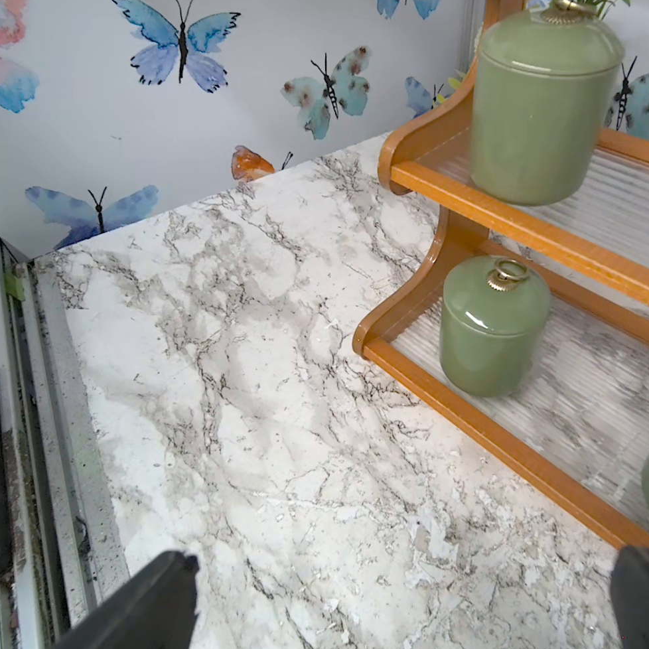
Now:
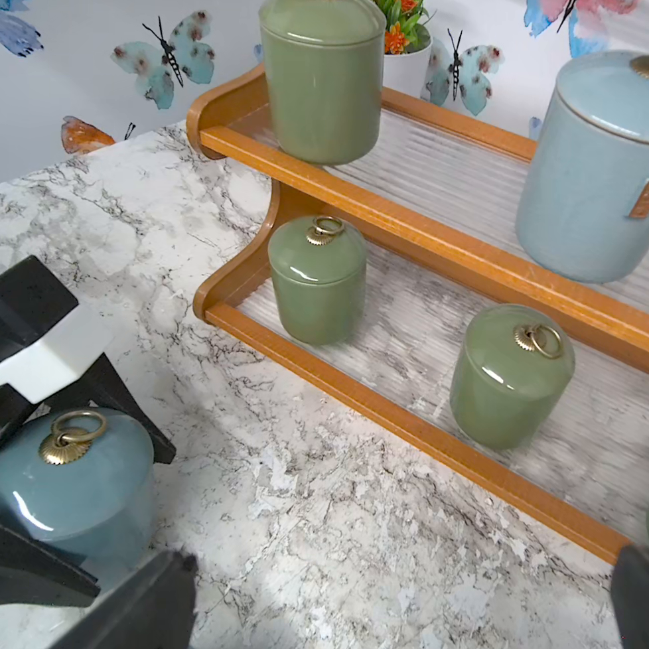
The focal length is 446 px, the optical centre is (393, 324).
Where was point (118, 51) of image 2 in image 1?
[287, 86]
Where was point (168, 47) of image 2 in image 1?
[329, 81]
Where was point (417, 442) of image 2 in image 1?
[601, 531]
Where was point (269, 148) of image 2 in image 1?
[461, 185]
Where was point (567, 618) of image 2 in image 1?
out of view
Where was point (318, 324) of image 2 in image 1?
[485, 375]
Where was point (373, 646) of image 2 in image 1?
out of view
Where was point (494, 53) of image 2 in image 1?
out of view
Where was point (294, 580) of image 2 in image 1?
out of view
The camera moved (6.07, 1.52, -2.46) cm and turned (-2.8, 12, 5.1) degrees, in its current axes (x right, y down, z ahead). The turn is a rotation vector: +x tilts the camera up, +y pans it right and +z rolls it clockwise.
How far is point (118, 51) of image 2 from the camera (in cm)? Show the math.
Same point in image 1: (287, 86)
Lens distortion: small, but non-square pixels can throw off triangulation
Estimated depth ~ 58.1 cm
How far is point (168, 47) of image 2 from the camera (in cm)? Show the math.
Same point in image 1: (329, 81)
Lens distortion: small, but non-square pixels can throw off triangulation
Estimated depth ~ 62.1 cm
